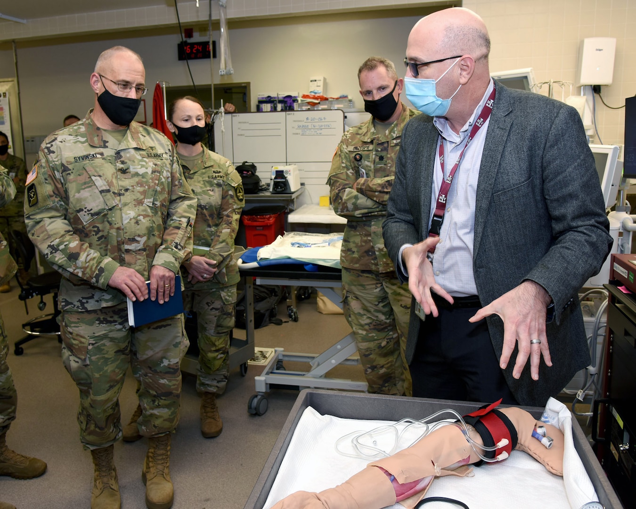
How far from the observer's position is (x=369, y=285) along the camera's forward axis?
2408 millimetres

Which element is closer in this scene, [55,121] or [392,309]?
[392,309]

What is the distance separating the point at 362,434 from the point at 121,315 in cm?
125

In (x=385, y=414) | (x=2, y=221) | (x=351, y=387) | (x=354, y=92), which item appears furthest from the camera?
(x=354, y=92)

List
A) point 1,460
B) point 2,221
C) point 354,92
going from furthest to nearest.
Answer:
point 354,92 → point 2,221 → point 1,460

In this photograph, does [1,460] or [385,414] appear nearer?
[385,414]

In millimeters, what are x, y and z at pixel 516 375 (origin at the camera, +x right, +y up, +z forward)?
(379, -232, 923)

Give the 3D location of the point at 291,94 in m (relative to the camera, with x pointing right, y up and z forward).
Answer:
(-0.33, 2.00, 6.06)

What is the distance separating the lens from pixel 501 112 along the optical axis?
1.19 metres

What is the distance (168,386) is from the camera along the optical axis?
201 cm

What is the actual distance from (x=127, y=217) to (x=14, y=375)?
7.16ft

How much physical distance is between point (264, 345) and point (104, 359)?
2027mm

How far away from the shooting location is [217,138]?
5.76 metres

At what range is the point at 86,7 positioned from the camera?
215 inches

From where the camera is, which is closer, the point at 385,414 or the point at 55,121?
the point at 385,414

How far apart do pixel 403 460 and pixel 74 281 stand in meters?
1.44

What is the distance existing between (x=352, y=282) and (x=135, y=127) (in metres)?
1.23

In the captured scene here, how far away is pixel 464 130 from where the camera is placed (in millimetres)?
1262

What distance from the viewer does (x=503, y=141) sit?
1158mm

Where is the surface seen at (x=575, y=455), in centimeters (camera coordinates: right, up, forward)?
(46, -36, 87)

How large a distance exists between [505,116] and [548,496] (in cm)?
83

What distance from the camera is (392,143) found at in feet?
7.73

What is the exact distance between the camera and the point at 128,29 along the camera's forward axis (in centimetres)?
575
